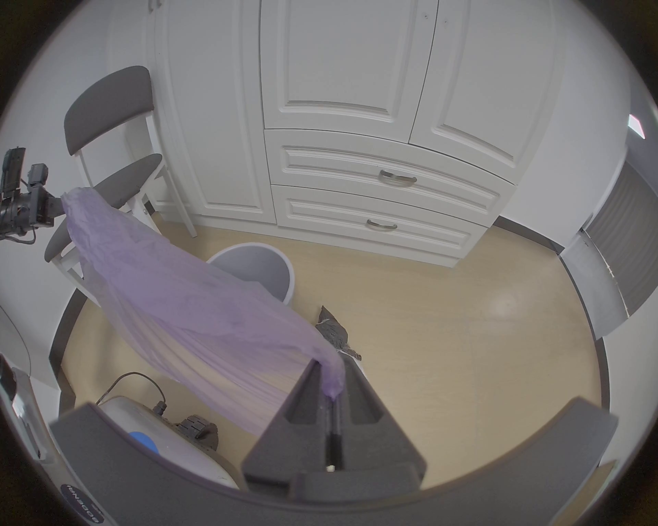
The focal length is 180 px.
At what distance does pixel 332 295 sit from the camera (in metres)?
0.61

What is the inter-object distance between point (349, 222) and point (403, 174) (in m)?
0.25

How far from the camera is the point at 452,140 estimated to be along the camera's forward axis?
0.35 meters

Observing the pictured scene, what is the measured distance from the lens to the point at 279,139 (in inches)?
17.10

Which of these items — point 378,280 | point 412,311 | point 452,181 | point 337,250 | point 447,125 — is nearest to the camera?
point 447,125

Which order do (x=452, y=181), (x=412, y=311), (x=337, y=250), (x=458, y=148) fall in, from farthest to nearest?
1. (x=337, y=250)
2. (x=412, y=311)
3. (x=452, y=181)
4. (x=458, y=148)

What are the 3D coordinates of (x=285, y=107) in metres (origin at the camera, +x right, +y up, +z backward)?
(-0.112, 0.407, -0.364)

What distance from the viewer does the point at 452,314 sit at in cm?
58.1

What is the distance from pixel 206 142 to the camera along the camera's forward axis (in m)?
0.45

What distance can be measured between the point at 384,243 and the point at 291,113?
54.8 cm

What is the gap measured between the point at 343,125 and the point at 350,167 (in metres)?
0.12

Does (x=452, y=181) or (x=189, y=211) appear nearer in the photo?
(x=452, y=181)

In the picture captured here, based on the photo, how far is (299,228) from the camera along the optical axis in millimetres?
706

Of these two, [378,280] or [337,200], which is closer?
[337,200]

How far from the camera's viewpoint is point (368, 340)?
0.52 meters

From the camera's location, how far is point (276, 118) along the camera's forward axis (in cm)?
38.8

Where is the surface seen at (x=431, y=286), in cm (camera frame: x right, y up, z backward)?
(41.7, -9.3, -65.7)

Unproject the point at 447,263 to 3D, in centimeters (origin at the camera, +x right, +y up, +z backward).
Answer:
(52.7, 0.0, -69.9)

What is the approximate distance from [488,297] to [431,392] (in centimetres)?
53.4

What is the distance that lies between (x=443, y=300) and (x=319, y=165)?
2.172 feet

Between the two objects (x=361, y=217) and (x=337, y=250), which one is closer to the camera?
(x=361, y=217)

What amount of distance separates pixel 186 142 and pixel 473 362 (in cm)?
127.6

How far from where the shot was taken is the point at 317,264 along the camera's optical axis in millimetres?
689
